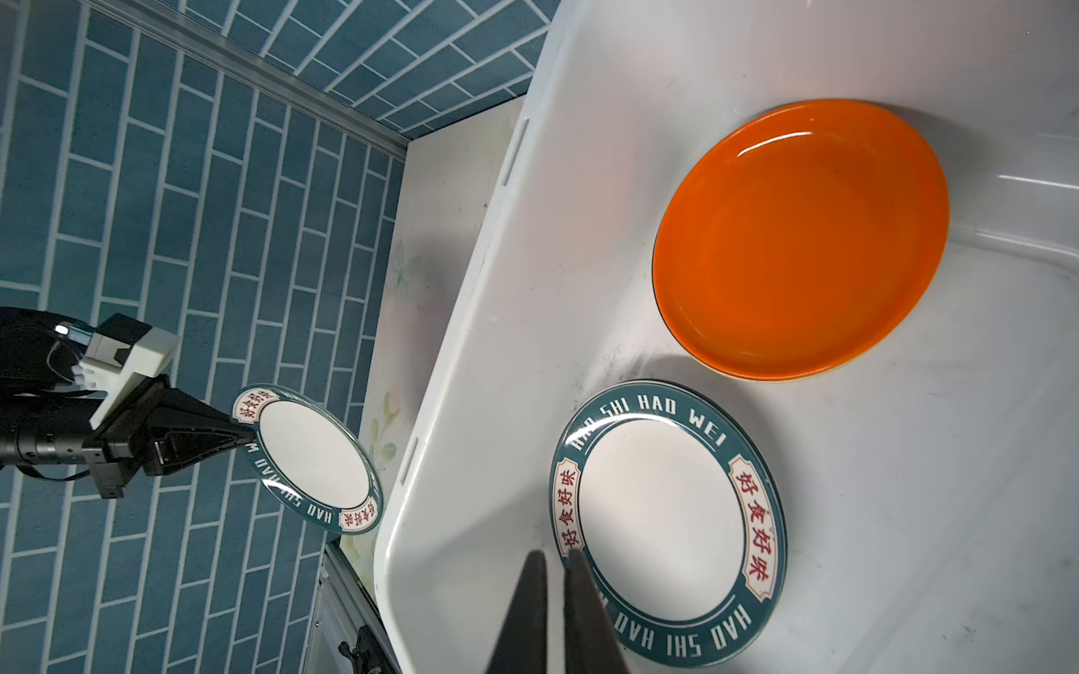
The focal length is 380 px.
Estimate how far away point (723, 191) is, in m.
0.258
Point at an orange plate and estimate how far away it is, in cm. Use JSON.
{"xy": [799, 239], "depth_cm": 22.6}
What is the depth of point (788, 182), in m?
0.230
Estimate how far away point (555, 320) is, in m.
0.289
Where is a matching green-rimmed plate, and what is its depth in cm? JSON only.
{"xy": [665, 526], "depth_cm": 28.8}
